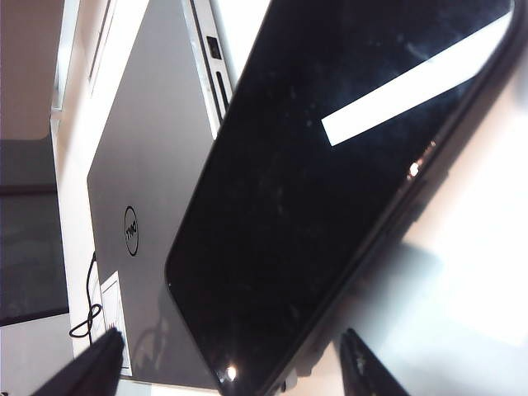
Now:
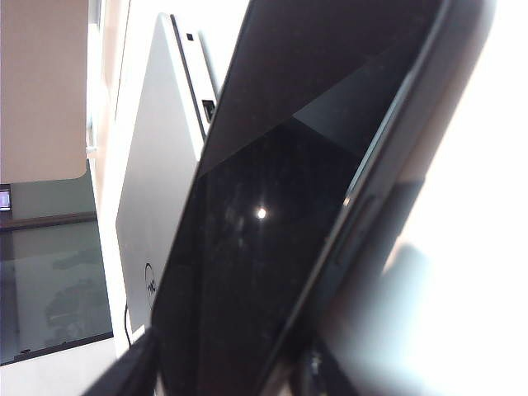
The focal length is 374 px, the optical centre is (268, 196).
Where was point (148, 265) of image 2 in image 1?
[129, 208]
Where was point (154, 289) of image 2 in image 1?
[133, 231]
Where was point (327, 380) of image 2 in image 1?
on the gripper
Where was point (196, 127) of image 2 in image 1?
[198, 62]
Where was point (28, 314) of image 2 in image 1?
out of view
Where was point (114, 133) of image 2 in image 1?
[87, 90]
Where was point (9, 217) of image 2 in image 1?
out of view
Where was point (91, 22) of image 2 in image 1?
out of view
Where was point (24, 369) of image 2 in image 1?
out of view
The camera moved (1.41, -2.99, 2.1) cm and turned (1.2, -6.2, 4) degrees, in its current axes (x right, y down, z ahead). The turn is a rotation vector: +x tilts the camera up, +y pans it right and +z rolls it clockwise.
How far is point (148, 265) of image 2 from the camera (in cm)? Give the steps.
Match in image 1: (129, 208)
Lens distortion: small
With the camera's turn undone = (129, 208) rotated by (-1.2, 6.2, -4) degrees = (175, 223)
Disparity in y = 223 - 265 = -42 px
Pixels from centre = 223 - 196 = 27 px
Depth = (focal length * move down - pixels from centre * move ahead) / disparity = (374 * (-2.99) - 27 * 2.1) / (-42) = (-1118.26 - 56.7) / (-42) = -1174.96 / (-42) = 28.0 cm
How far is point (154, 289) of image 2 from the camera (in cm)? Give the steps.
Match in image 1: (133, 231)
Lens distortion: small
With the camera's turn undone = (133, 231) rotated by (-1.2, 6.2, -4) degrees = (180, 245)
Disparity in y = 245 - 289 = -44 px
Pixels from centre = 245 - 196 = 49 px
Depth = (focal length * move down - pixels from centre * move ahead) / disparity = (374 * (-2.99) - 49 * 2.1) / (-44) = (-1118.26 - 102.9) / (-44) = -1221.16 / (-44) = 27.8 cm
